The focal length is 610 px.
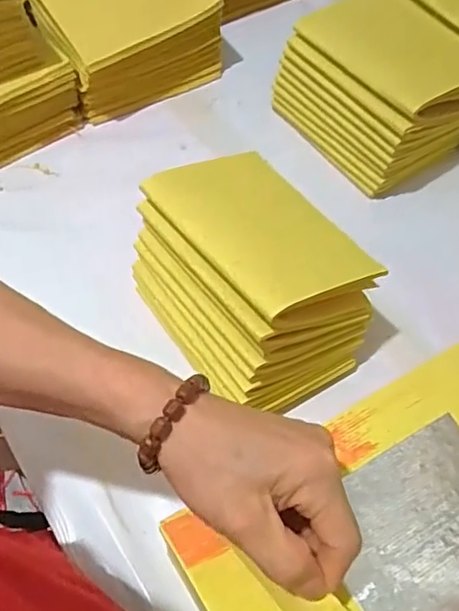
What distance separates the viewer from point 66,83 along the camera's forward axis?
2.022 feet

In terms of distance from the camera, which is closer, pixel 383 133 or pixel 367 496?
pixel 367 496

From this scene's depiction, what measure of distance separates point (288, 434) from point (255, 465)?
0.023m

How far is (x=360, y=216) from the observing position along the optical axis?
600mm

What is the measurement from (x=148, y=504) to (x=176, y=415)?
0.209 metres

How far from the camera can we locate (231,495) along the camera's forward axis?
251 millimetres

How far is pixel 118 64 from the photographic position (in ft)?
2.069

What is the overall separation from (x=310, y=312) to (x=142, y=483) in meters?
0.186

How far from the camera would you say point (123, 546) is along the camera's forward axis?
423 mm

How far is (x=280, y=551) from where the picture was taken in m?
0.246

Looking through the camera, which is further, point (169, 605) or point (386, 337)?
point (386, 337)

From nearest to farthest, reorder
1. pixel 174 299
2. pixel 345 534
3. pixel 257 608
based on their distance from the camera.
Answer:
pixel 345 534 < pixel 257 608 < pixel 174 299

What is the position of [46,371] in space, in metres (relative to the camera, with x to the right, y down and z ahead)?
(-0.085, 0.031, 0.276)

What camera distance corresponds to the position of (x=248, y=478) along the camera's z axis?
0.251 metres

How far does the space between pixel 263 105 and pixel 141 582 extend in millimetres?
501

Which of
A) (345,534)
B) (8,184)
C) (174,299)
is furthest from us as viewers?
(8,184)

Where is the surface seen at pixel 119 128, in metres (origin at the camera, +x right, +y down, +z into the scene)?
(-0.120, -0.191, 0.664)

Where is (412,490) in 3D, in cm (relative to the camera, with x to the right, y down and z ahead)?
(9.9, 10.0, 32.7)

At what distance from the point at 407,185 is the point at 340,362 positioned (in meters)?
0.234

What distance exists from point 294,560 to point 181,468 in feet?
0.196

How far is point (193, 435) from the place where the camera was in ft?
0.858

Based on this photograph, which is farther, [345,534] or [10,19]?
[10,19]

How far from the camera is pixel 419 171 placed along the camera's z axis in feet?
2.055
